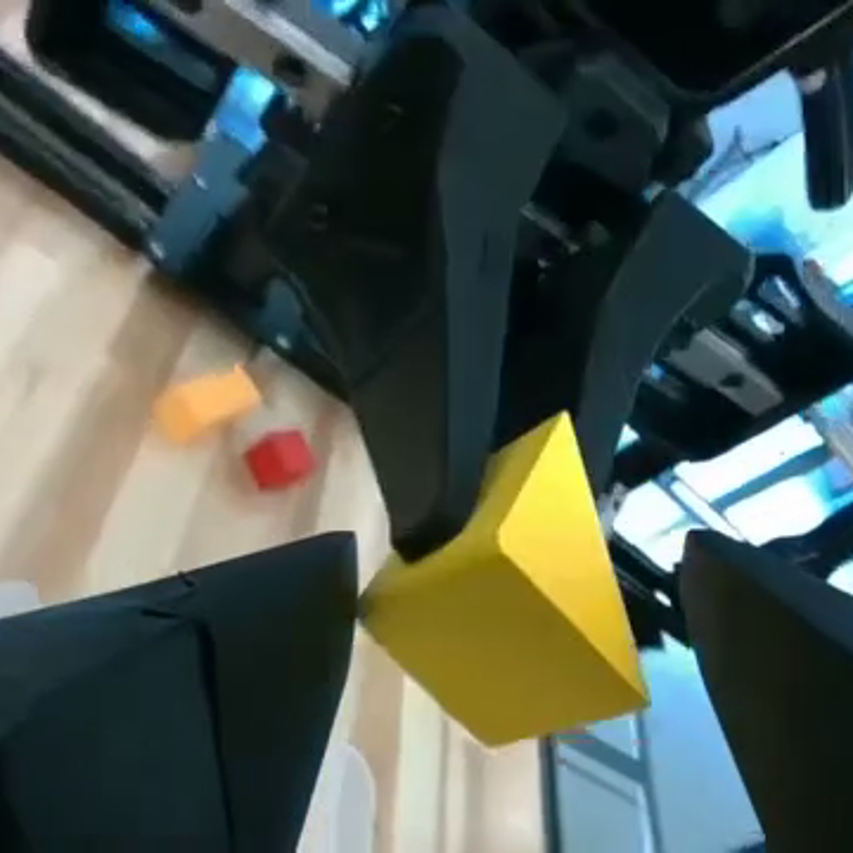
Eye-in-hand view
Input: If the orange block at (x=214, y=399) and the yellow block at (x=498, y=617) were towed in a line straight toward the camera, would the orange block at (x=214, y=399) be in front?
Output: no
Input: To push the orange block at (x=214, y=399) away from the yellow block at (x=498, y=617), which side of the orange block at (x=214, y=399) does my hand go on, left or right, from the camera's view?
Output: right
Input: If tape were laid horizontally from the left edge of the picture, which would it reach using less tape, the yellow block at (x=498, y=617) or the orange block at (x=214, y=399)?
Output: the orange block
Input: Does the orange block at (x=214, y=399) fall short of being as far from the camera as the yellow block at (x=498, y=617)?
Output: no
